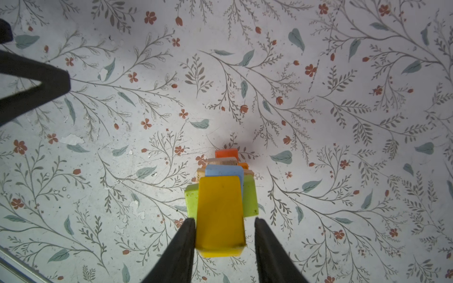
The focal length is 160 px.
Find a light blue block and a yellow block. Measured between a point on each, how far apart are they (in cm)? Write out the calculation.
Light blue block: pixel (214, 170), depth ≈ 11.6 cm
Yellow block: pixel (220, 232), depth ≈ 9.1 cm
Offset in the image plane ≈ 2.9 cm
Depth offset = 11.6 − 9.1 = 2.5 cm
Distance = √(offset in the image plane² + depth offset²) = √(2.9² + 2.5²) = 3.8 cm
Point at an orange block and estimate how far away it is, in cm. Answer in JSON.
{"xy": [233, 151], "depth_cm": 20.5}
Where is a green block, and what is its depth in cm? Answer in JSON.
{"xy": [249, 197], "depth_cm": 13.4}
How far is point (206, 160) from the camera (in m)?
0.235
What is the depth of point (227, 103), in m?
0.230
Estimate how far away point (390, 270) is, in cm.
25.9
